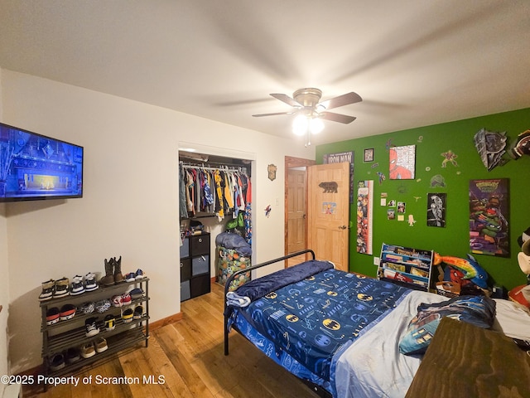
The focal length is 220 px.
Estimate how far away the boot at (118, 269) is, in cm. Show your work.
Opposite edges: (115, 257), (117, 283)
Real size parallel to the image plane ≈ 24.2 cm
Apparent size = √((117 - 115)² + (283 - 257)²) = 26 px
Depth = focal length · real size / apparent size = 220 · 24.2 / 26 = 204.8 cm
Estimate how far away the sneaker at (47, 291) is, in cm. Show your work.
Opposite edges: (50, 279), (45, 300)
Real size parallel to the image plane ≈ 17.1 cm
Apparent size = √((50 - 45)² + (300 - 279)²) = 22 px
Depth = focal length · real size / apparent size = 220 · 17.1 / 22 = 171.0 cm
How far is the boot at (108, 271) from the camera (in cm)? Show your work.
Opposite edges: (106, 258), (106, 285)
Real size parallel to the image plane ≈ 24.6 cm
Apparent size = 285 - 258 = 27 px
Depth = focal length · real size / apparent size = 220 · 24.6 / 27 = 200.4 cm
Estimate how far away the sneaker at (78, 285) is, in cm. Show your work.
Opposite edges: (77, 275), (77, 295)
Real size parallel to the image plane ≈ 16.7 cm
Apparent size = 295 - 275 = 20 px
Depth = focal length · real size / apparent size = 220 · 16.7 / 20 = 183.7 cm
